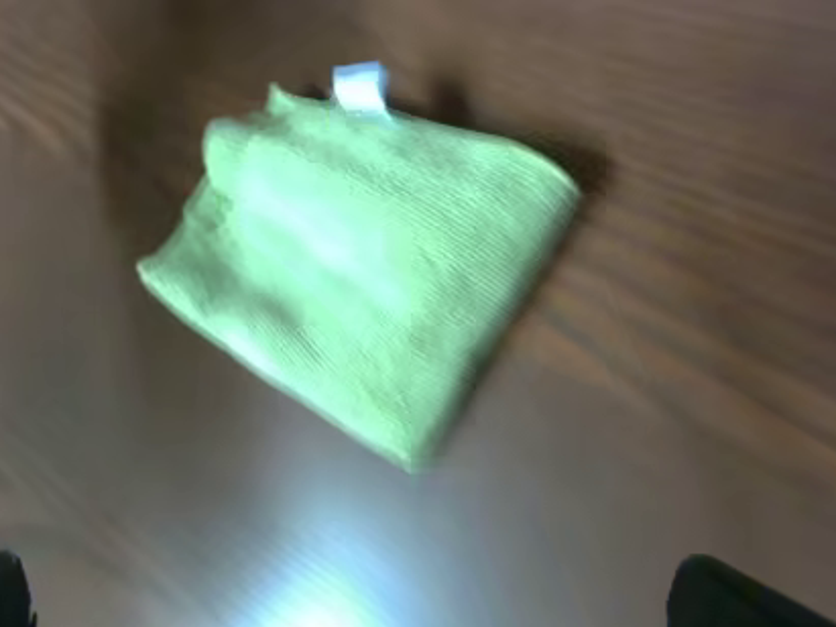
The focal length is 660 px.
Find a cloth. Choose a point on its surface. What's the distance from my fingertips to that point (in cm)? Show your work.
Where the fingertips would meet: at (338, 606), depth ≈ 9.5 cm
Cloth: at (352, 255), depth ≈ 26.4 cm
Forward = object depth − fingertip depth = 26.4 − 9.5 = 16.9 cm
Right of the fingertips ≈ 0.5 cm
Down from the fingertips ≈ -7.8 cm
Total distance = √(forward² + right² + down²) = √(16.9² + 0.5² + (-7.8)²) = 18.6 cm
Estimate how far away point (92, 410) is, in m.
0.356
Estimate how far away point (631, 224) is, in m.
0.267
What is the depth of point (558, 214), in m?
0.249
